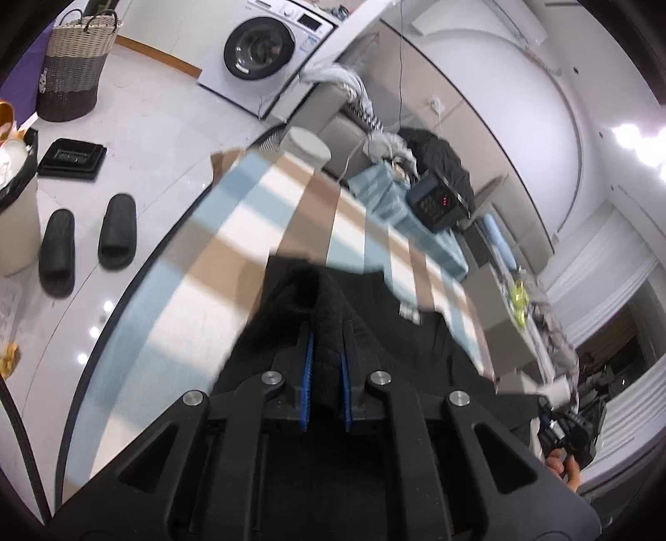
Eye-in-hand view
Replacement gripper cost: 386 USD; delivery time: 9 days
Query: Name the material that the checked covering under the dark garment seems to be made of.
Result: Fabric
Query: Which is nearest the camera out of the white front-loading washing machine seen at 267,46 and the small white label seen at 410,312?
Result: The small white label
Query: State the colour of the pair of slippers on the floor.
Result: Black
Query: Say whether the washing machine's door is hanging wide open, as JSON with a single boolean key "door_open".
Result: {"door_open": false}
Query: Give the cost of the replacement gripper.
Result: 386 USD
